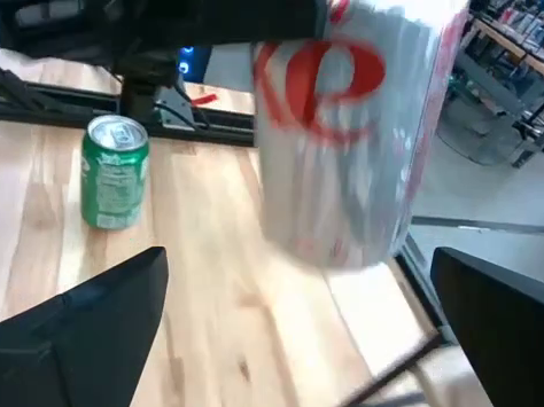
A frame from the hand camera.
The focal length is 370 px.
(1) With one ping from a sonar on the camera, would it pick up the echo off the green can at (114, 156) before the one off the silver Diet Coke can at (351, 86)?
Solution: no
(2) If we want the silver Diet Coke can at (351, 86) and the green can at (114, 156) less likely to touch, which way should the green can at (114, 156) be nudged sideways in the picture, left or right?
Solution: left
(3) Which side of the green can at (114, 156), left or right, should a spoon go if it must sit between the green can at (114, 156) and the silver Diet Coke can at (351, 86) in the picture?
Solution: right
